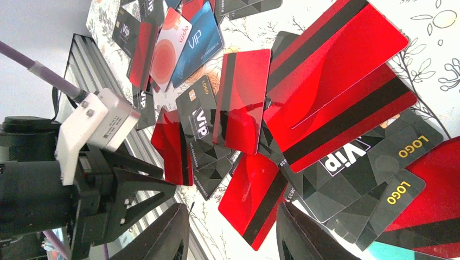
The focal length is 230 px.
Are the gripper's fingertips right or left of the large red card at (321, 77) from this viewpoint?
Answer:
left
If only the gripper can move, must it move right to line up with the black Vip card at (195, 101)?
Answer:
No
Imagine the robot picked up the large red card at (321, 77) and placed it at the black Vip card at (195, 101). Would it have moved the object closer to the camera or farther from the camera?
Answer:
farther
